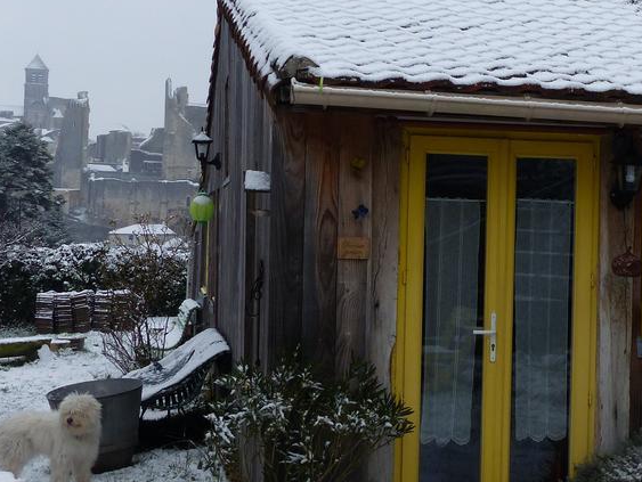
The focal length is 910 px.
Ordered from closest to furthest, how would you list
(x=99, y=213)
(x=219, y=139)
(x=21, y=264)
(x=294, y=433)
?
(x=294, y=433)
(x=219, y=139)
(x=21, y=264)
(x=99, y=213)

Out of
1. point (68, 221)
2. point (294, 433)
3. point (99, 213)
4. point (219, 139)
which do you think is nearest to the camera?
point (294, 433)

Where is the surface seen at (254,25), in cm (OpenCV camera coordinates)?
(-44, -146, 622)

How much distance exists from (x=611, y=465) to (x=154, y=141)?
42.7 metres

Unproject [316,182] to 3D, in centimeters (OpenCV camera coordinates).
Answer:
(-2, -33, 521)

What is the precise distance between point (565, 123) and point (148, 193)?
35.8m

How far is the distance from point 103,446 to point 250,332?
1822 millimetres

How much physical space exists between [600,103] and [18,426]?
4.59m

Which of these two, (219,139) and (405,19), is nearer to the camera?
(405,19)

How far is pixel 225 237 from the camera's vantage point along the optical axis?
9065mm

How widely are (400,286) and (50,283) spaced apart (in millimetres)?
13383

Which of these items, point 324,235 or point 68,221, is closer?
point 324,235

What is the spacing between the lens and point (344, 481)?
5278mm

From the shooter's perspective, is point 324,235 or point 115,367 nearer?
point 324,235

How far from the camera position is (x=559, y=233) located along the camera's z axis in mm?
5449

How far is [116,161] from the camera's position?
50.6 metres

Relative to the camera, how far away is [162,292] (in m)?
16.9

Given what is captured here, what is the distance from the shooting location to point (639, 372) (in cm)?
548

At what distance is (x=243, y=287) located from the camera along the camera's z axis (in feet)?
23.6

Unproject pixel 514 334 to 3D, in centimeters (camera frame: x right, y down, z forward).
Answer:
(117, 57, 546)

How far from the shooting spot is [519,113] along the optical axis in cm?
487

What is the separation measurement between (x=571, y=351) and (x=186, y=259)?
1286 centimetres

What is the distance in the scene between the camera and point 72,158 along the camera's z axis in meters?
48.6
